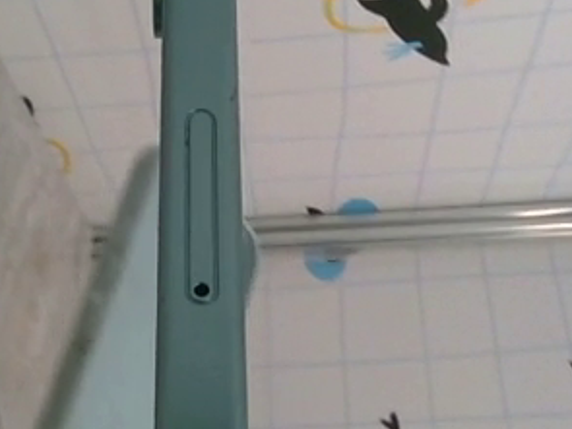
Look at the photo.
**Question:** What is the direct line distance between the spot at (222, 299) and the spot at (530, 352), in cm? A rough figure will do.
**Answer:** Roughly 82 centimetres in a straight line.

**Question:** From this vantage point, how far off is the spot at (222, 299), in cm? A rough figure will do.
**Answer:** It's 8 centimetres away.

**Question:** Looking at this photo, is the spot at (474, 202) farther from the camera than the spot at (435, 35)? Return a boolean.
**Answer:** True

